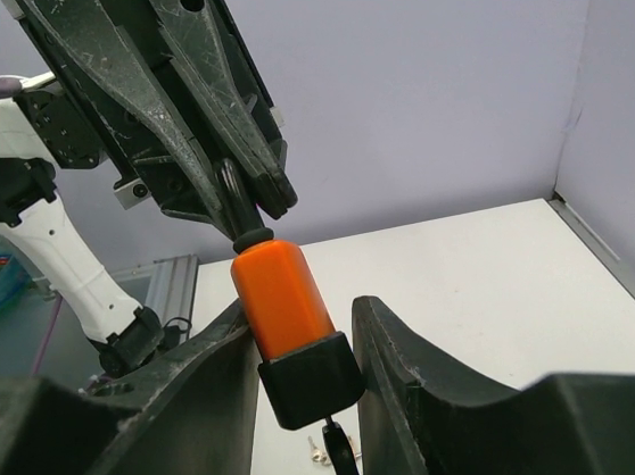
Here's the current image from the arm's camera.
Find the true width of the orange lock.
1: 3.2 cm
2: 1.9 cm
Answer:
2: 1.9 cm
So how long's the orange lock?
1: 2.8 cm
2: 9.4 cm
3: 4.2 cm
4: 6.3 cm
Answer:
1: 2.8 cm
What distance separates the orange lock from the camera?
1: 32.9 cm
2: 11.2 cm
3: 6.5 cm
4: 19.2 cm
Answer:
2: 11.2 cm
